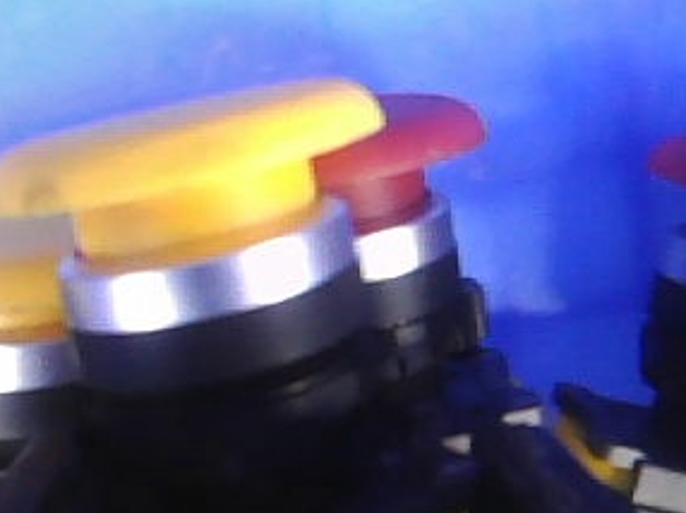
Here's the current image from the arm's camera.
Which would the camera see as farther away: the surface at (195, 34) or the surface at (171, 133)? the surface at (195, 34)
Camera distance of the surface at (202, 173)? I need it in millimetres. ~93mm
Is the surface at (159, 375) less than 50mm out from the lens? no
